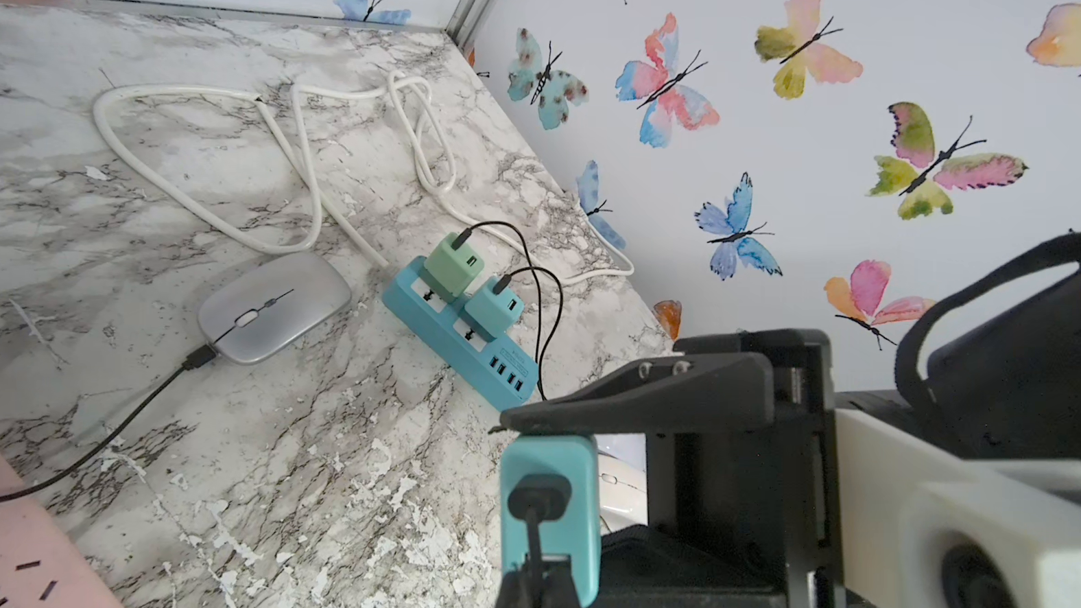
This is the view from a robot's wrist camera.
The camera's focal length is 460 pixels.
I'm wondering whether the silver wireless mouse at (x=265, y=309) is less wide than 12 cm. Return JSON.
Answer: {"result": true}
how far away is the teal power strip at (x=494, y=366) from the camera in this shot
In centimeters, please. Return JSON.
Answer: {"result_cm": 42.5}
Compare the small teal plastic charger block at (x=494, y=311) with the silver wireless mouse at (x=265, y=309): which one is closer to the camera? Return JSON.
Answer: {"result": "silver wireless mouse"}
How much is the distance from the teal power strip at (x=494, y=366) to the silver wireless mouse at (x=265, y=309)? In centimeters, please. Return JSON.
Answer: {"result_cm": 18.9}
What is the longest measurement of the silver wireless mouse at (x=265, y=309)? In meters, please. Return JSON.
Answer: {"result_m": 0.103}
